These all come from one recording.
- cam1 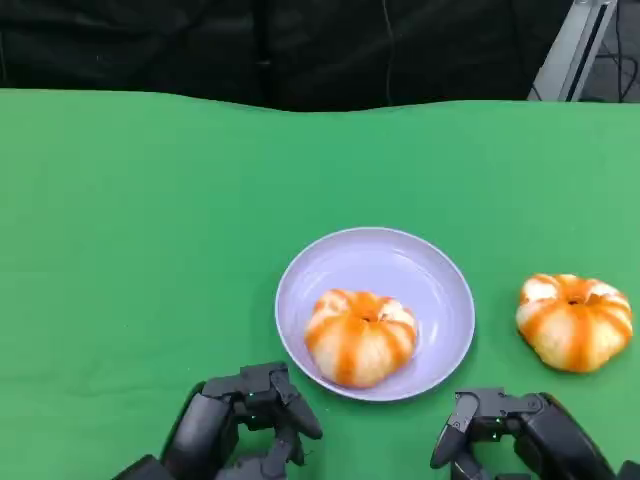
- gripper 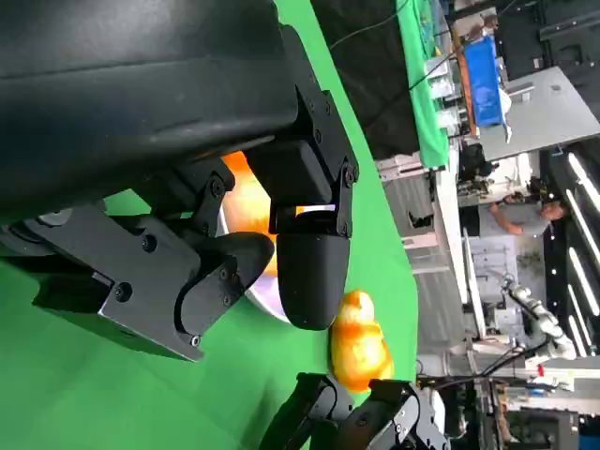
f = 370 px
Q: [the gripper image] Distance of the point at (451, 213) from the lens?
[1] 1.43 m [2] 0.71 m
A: 1
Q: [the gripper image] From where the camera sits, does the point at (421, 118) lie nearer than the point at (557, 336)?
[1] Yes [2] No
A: 1
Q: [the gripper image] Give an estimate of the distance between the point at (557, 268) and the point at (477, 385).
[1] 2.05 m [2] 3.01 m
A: 2
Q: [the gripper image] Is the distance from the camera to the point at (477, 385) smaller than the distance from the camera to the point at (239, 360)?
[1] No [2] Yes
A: 1
